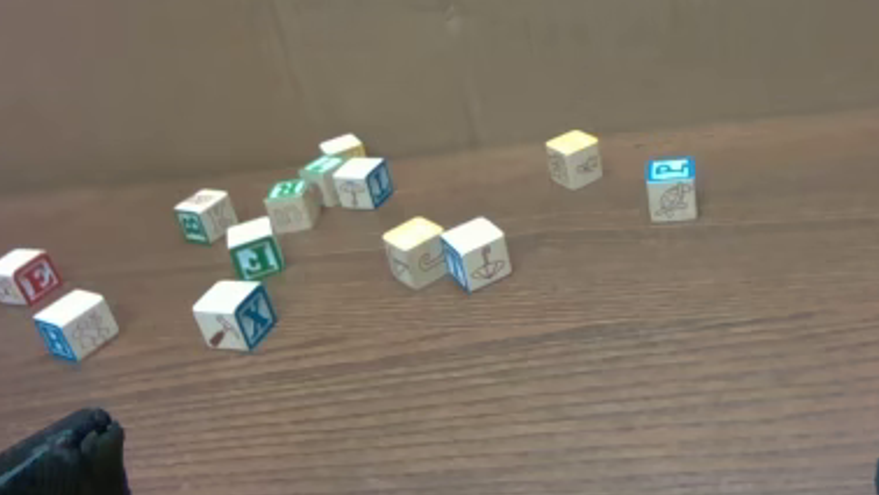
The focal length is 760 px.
1. If the image is covered over from the top downward, is the whitish cube @ (477, 263) hidden before the small letter cube @ (670, 170)? Answer in JSON.
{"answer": "no"}
2. To extend this photo's scene beyond the small letter cube @ (670, 170), continuing away from the gripper, should I add canvas on the left or right edge? Answer in JSON.
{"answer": "right"}
3. To keep a tool well away from the small letter cube @ (670, 170), on which side of the whitish cube @ (477, 263) should it wait, left or right in the image? Answer in JSON.
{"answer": "left"}
